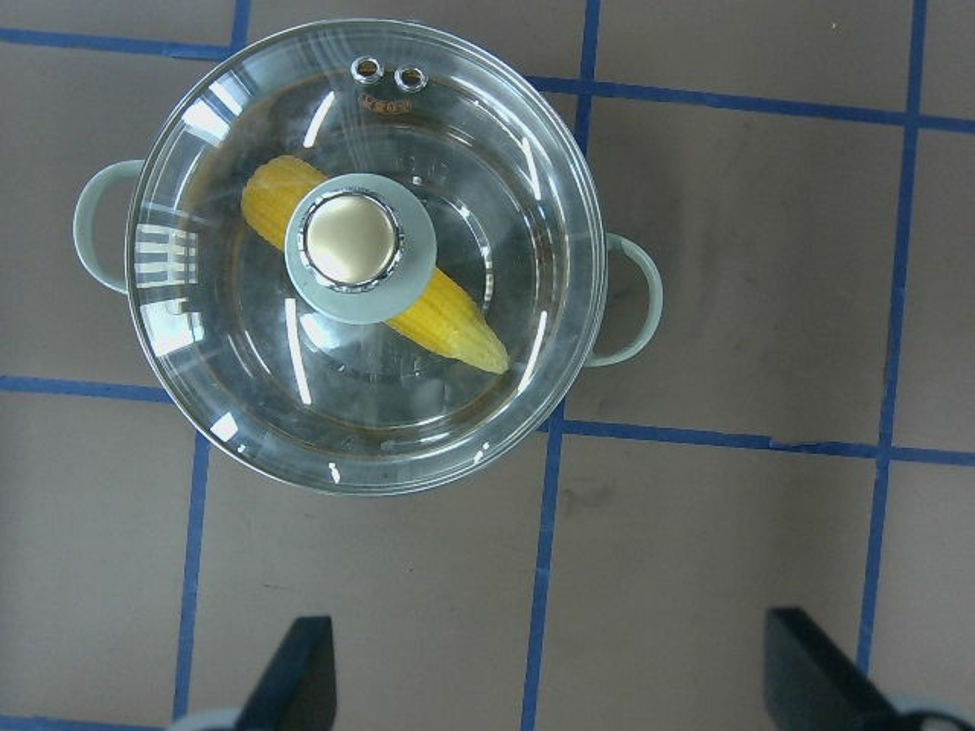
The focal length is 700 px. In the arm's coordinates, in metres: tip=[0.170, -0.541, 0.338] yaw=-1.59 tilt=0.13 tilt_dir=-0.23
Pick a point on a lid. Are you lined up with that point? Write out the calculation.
Lid: pixel (451, 323)
Spot straight below the gripper: (497, 466)
Gap right in the picture ≈ -0.028 m
Gap up in the picture ≈ 0.092 m
Picture right, in the arm's axes = (cos(yaw), sin(yaw)) = (cos(-1.59), sin(-1.59)) = (-0.019, -1.000)
Picture up, in the arm's axes = (-sin(yaw), cos(yaw)) = (1.000, -0.019)
Move = gap right * picture right + gap up * picture up = -0.028 * (-0.019, -1.000) + 0.092 * (1.000, -0.019) = (0.093, 0.026) m
Target = tip + move = (0.170, -0.541) + (0.093, 0.026) = (0.263, -0.515) m
Length of the move = sqrt(0.093^2 + 0.026^2) = 0.097 m
Lined up (within 0.02 m)? 0.097 >= 0.02, so no
